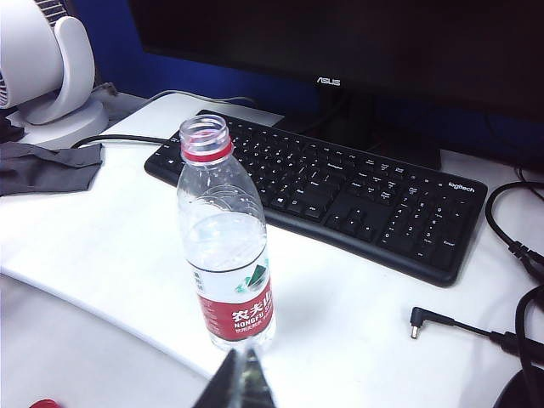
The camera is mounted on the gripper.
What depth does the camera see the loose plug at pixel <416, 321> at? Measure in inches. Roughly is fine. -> 14
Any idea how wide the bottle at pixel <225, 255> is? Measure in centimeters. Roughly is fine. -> 6
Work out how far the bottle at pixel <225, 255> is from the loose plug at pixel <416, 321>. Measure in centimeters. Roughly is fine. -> 20
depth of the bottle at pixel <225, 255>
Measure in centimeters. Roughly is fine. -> 27
